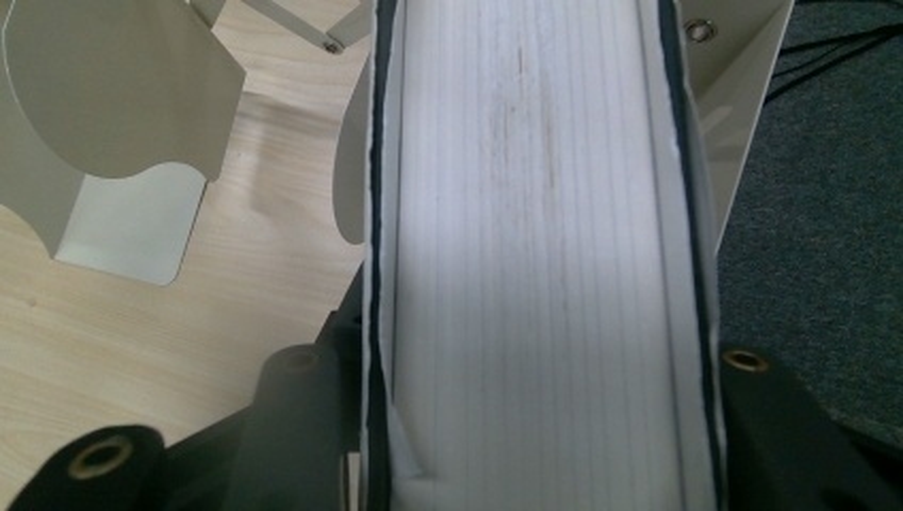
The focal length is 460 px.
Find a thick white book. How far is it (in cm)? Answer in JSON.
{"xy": [539, 316], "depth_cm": 6.7}
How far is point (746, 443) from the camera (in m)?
0.060
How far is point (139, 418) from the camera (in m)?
0.280
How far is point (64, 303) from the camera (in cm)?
29.5
